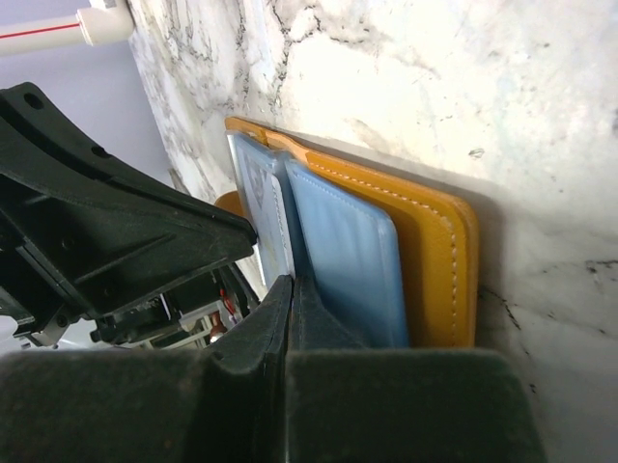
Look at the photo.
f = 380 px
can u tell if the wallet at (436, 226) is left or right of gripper right
